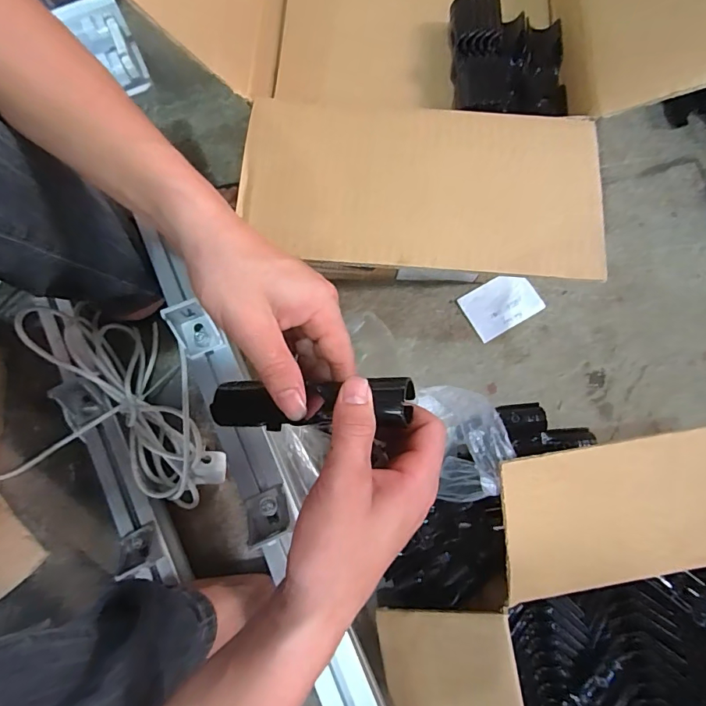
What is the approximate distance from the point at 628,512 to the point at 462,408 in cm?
16.2

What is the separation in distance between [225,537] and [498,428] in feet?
1.13

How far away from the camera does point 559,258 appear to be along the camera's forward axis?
0.31 meters

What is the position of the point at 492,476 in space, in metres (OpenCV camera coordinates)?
(0.120, 0.105, 0.384)

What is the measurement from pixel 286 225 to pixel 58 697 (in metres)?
0.30

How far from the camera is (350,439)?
0.24 metres

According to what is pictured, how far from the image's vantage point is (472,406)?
0.44 metres

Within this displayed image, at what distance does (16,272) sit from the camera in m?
0.33

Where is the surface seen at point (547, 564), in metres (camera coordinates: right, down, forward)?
(0.162, 0.176, 0.375)

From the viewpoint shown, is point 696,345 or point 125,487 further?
point 696,345

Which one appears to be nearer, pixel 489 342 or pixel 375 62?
pixel 375 62

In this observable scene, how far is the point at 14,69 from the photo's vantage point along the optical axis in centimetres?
24.3

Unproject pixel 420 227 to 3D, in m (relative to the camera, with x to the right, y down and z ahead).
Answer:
(0.048, -0.088, 0.317)

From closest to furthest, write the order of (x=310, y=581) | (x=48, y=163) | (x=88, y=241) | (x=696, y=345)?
(x=310, y=581)
(x=48, y=163)
(x=88, y=241)
(x=696, y=345)

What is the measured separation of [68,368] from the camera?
0.50 metres

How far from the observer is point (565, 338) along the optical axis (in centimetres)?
58.8

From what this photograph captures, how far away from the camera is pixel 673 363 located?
0.57m

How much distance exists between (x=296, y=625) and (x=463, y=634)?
0.797 ft

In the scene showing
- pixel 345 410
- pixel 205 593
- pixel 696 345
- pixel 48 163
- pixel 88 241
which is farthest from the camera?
pixel 696 345

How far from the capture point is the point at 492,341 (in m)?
0.58

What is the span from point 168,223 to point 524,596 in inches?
15.53

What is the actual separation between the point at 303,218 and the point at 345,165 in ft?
0.18

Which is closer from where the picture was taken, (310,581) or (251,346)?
(310,581)
